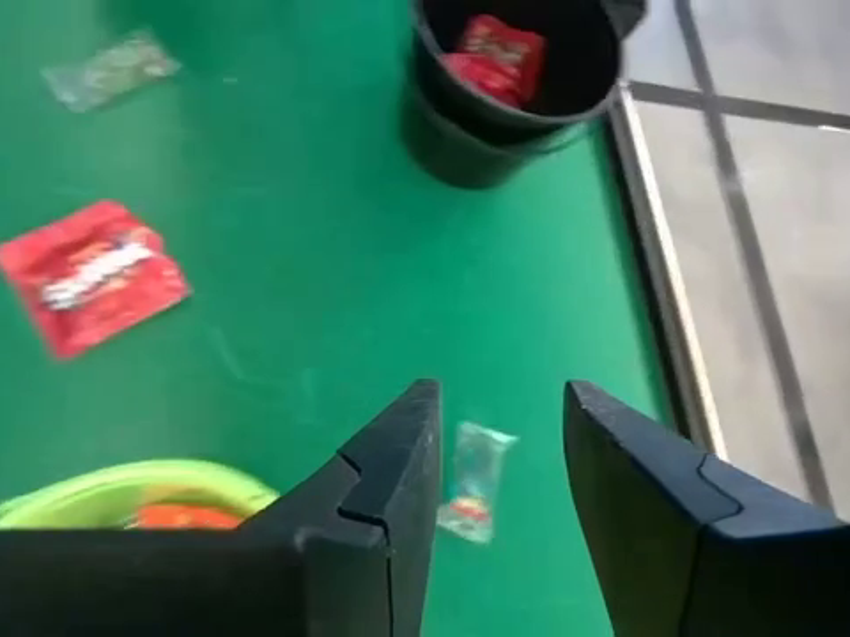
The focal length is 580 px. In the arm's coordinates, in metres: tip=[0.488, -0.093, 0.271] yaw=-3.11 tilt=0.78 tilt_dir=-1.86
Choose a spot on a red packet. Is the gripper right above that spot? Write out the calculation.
Red packet: at (96, 276)
Where the gripper would land: (348, 500)
Error right in the image ≈ -0.156 m
Error up in the image ≈ 0.119 m
Image right, in the arm's axes = (cos(yaw), sin(yaw)) = (cos(-3.11), sin(-3.11)) = (-1.000, -0.032)
Image up, in the arm's axes = (-sin(yaw), cos(yaw)) = (0.032, -1.000)
Move = error right × image right + error up × image up = -0.156 × (-1.000, -0.032) + 0.119 × (0.032, -1.000) = (0.160, -0.114) m
Target = tip + move = (0.488, -0.093) + (0.160, -0.114) = (0.648, -0.207) m
Length of the move = √(0.160² + (-0.114)²) = 0.196 m
Lined up (within 0.02 m)? 0.196 ≥ 0.02, so no
